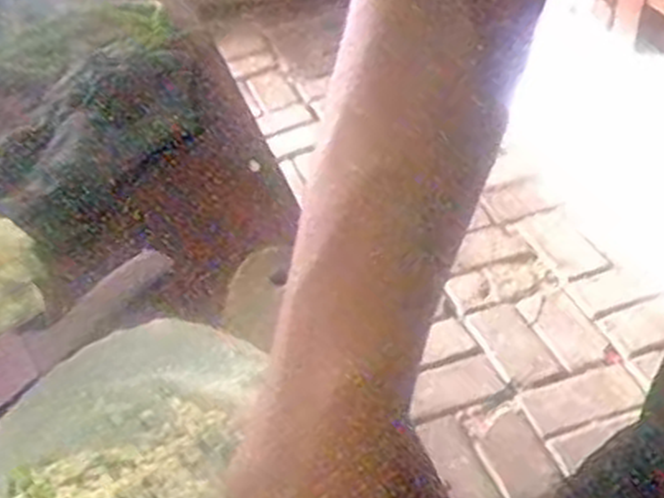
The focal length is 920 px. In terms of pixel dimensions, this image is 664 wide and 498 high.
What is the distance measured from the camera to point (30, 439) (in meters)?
0.421

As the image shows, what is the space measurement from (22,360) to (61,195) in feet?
0.409

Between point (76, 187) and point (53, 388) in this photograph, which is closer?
point (53, 388)

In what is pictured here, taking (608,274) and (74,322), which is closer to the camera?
(74,322)

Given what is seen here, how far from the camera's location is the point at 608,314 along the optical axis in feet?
5.603

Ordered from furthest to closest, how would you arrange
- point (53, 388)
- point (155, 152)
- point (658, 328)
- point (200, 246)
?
point (658, 328)
point (155, 152)
point (200, 246)
point (53, 388)

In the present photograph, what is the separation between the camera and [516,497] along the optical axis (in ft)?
4.749

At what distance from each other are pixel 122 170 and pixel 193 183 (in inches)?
1.92

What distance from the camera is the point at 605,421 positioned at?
153.2cm

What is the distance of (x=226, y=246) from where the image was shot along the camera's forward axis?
1.827 feet

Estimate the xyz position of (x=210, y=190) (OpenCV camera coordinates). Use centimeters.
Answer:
(-7.9, -3.8, 59.4)

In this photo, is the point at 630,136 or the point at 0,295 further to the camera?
the point at 630,136

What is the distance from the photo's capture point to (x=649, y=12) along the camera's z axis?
65.65 inches

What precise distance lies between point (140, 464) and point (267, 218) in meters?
0.206

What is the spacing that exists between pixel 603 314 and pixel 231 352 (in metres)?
1.364

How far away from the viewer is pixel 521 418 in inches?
61.14

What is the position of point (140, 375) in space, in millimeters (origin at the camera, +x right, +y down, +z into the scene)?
(-94, 62, 446)

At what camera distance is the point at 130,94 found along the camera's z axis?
2.118ft

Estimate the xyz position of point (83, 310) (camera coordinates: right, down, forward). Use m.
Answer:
(-0.141, 0.035, 0.514)

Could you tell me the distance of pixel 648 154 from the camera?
175.7 centimetres

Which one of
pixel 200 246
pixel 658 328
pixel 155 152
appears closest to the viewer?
pixel 200 246

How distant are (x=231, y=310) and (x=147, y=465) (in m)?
0.108

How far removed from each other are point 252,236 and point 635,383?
120.6cm
